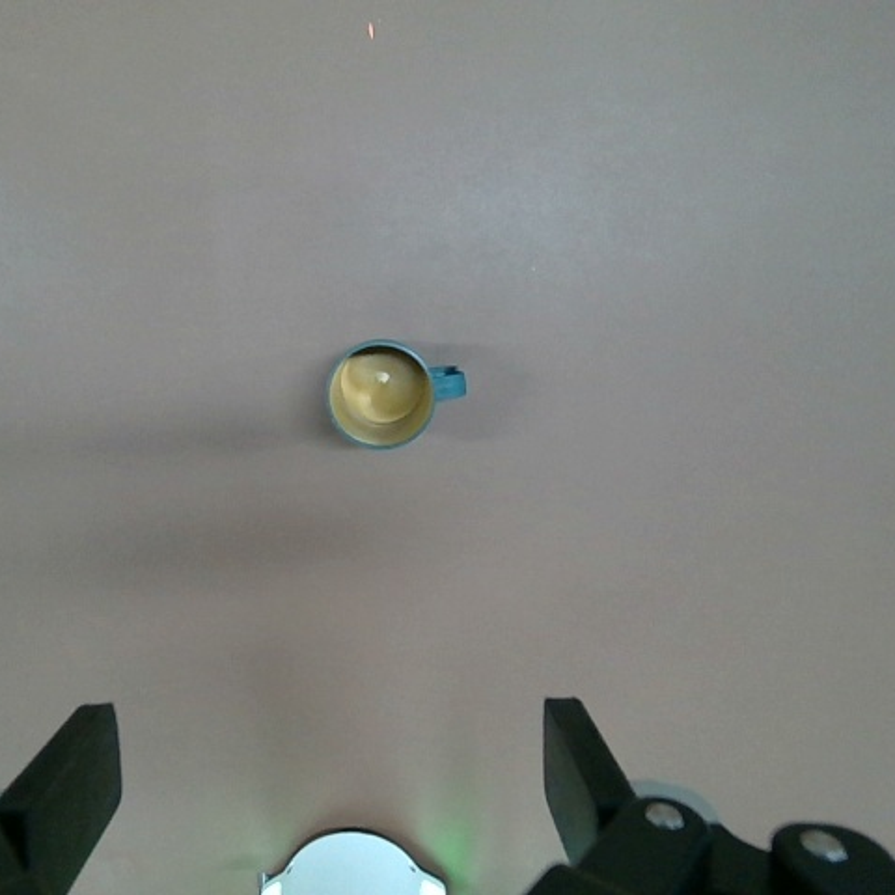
* **estimated width of the cup seen at x=385, y=392 (inches):** 4
* **measured depth of the cup seen at x=385, y=392 (inches):** 24
* **the handle seen at x=446, y=377 observed depth (inches):** 24
